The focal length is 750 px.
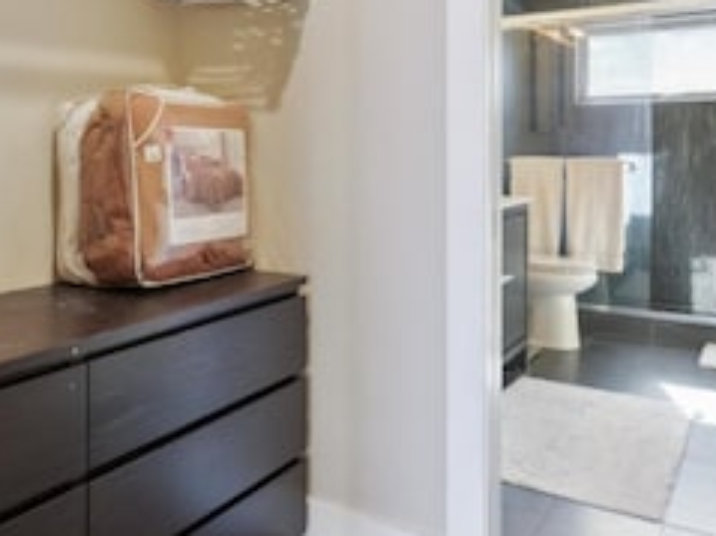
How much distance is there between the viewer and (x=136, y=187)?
5.48ft

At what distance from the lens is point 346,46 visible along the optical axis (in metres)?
1.96

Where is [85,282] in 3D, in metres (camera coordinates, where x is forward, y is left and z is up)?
(1.79, 0.68, -0.03)

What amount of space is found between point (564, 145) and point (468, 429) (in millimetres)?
2786

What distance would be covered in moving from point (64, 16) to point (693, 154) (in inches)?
143

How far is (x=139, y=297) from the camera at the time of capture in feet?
5.58

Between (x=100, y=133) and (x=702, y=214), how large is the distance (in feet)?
11.9

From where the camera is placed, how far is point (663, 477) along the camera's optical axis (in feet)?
9.22

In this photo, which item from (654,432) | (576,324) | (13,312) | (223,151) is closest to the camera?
(13,312)

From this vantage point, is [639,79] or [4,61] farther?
[639,79]

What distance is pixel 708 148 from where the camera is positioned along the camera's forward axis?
4352 mm

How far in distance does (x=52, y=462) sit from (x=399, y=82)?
1205mm

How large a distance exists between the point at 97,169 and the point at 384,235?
0.76 m

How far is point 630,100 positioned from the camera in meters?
4.36

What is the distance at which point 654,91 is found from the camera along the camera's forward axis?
14.2 ft

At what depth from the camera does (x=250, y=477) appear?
1.90 meters

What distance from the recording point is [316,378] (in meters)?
2.14

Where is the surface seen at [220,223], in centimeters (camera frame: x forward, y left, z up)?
(191, 37, 12)

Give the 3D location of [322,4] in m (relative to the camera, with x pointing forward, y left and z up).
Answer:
(1.97, 0.11, 0.72)

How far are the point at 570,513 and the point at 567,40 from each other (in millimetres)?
2737

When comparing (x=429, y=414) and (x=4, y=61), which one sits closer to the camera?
(x=4, y=61)

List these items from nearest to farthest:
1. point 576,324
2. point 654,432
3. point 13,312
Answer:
point 13,312, point 654,432, point 576,324

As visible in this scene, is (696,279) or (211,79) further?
(696,279)
